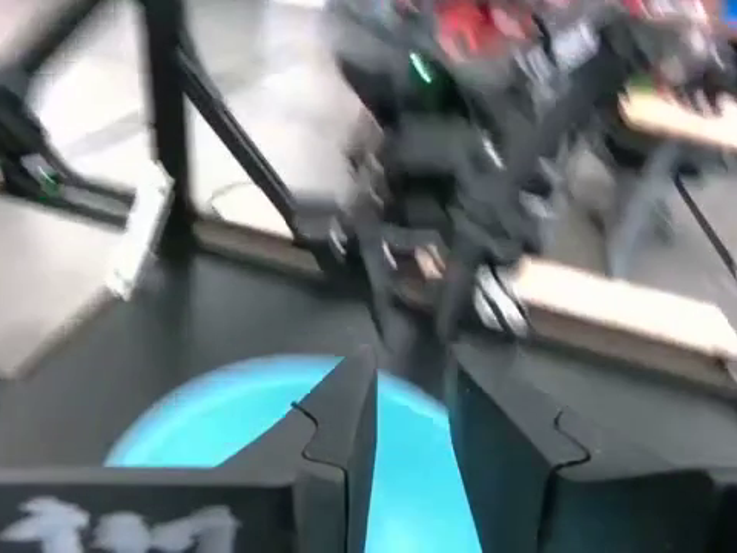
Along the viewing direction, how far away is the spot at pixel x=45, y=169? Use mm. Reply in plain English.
Maybe 669 mm.
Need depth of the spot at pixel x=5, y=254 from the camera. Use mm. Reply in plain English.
The spot at pixel x=5, y=254 sits about 1927 mm away.
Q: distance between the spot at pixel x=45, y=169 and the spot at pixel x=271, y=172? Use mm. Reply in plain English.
Approximately 350 mm.
